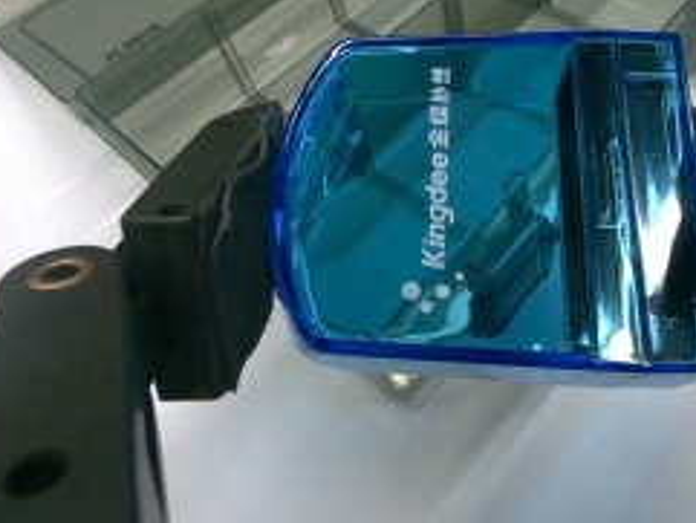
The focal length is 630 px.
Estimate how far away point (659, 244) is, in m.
0.09
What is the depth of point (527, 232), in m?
0.09
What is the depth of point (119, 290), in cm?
6.8
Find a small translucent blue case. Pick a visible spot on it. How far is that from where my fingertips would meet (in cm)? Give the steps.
Where the fingertips would meet: pixel (460, 149), depth ≈ 10.8 cm
Small translucent blue case: pixel (495, 241), depth ≈ 8.7 cm
Ahead = object depth - fingertip depth = 8.7 - 10.8 = -2.1 cm
Right of the fingertips ≈ 0.4 cm
Down from the fingertips ≈ 1.4 cm
Total distance = √(ahead² + right² + down²) = √((-2.1)² + 0.4² + 1.4²) = 2.6 cm
